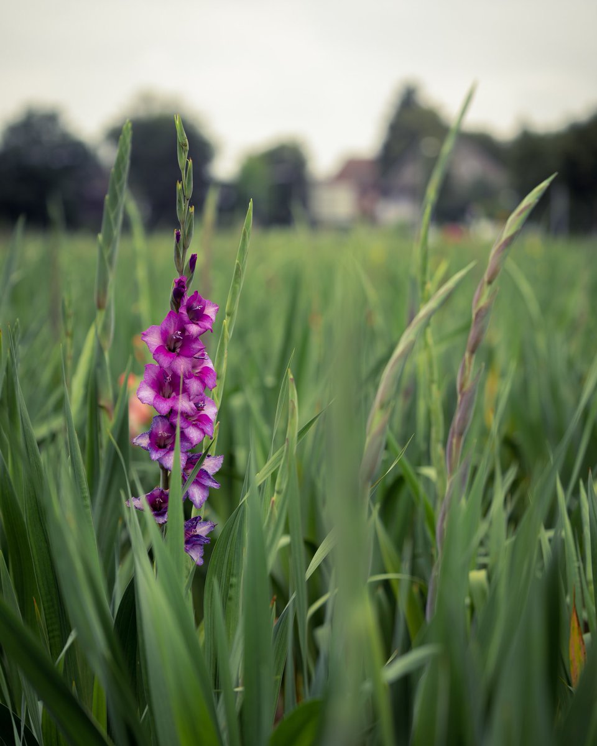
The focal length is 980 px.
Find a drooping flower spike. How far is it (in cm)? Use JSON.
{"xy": [180, 382], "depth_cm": 125.9}
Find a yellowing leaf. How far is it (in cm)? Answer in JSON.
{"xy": [576, 646], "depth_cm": 147.6}
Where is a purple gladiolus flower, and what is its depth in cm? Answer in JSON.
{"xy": [173, 344], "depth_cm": 130.0}
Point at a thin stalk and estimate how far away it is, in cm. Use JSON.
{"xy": [469, 365], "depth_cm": 129.9}
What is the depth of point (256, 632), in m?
1.134
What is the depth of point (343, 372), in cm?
88.9
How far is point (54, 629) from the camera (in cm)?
136.1
